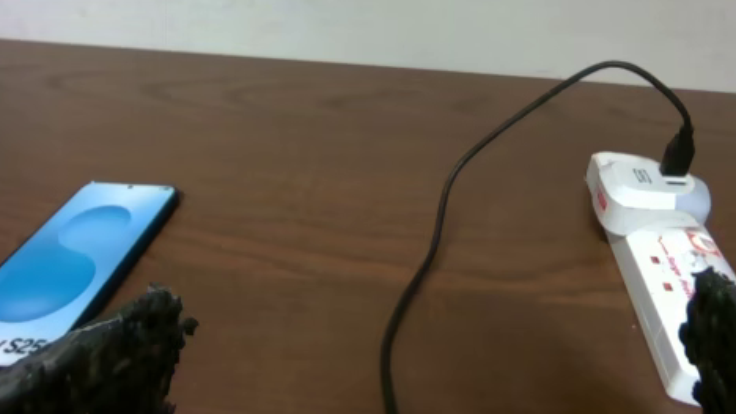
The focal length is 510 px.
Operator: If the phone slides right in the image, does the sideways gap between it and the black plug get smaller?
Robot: Yes
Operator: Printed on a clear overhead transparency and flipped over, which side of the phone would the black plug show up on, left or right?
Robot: Left
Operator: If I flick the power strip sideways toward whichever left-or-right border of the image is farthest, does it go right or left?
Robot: Left
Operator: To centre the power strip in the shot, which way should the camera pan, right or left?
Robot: Right
